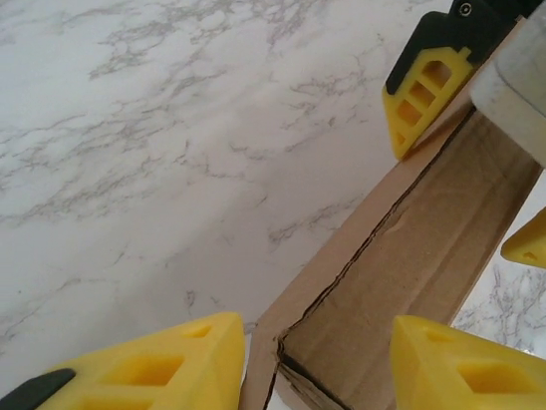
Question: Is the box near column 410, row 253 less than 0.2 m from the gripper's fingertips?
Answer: yes

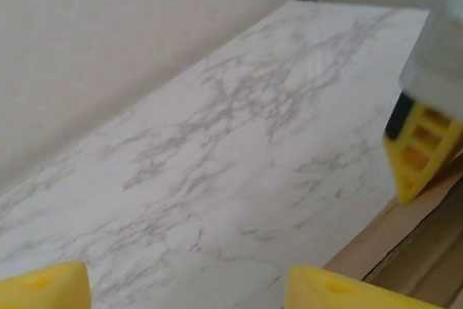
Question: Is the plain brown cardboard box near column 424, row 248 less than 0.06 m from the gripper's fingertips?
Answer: no

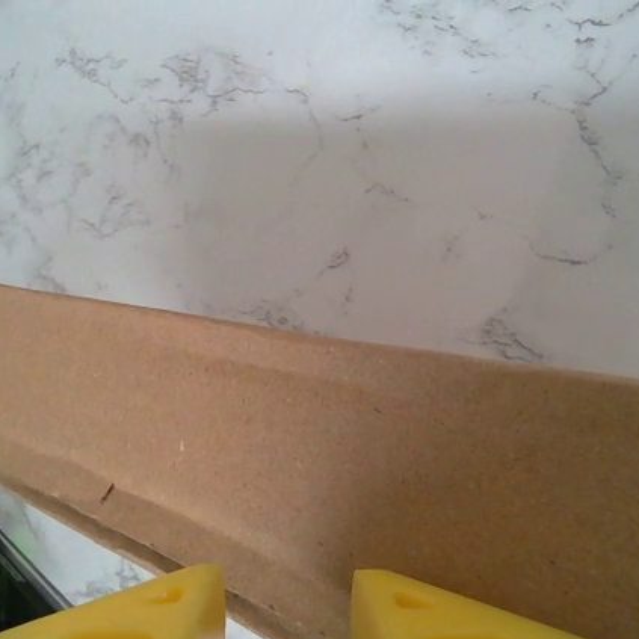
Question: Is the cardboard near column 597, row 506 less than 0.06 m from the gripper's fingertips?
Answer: yes

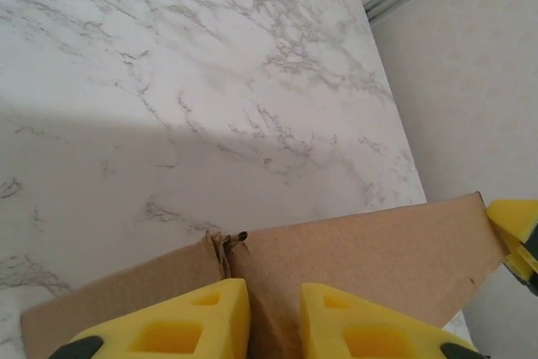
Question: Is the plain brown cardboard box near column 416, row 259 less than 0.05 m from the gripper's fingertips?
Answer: no

